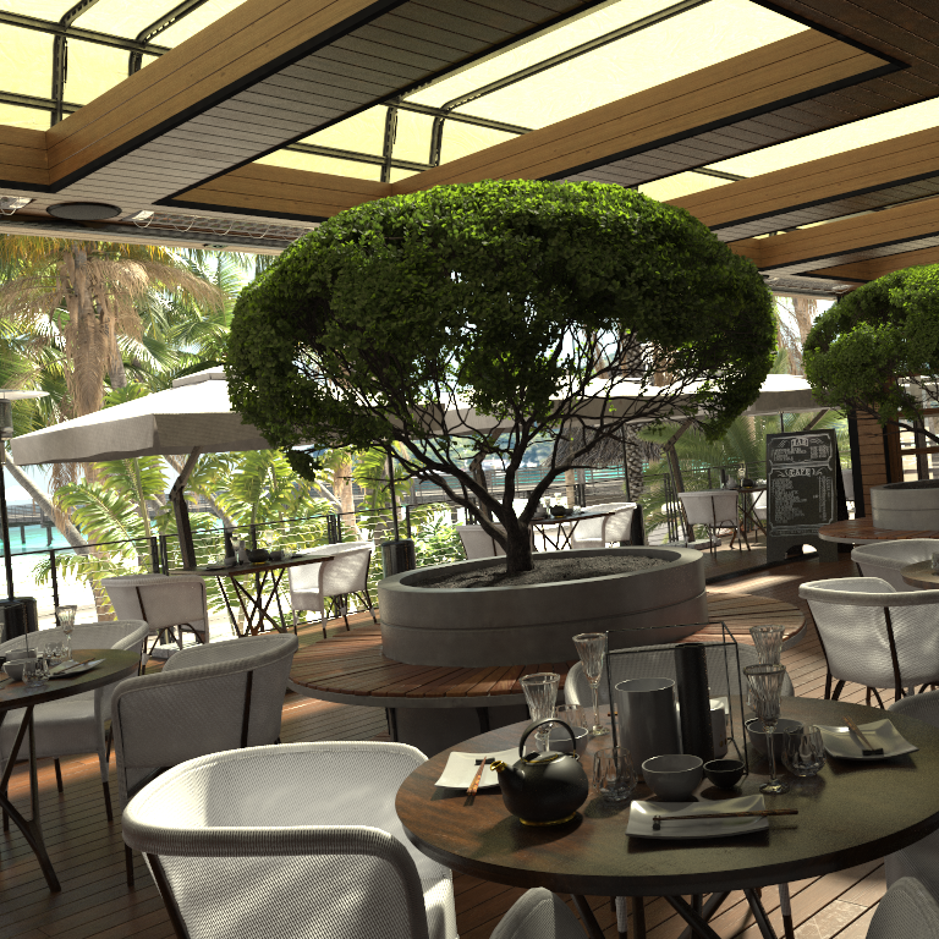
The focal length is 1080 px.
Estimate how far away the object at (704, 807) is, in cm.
188.2
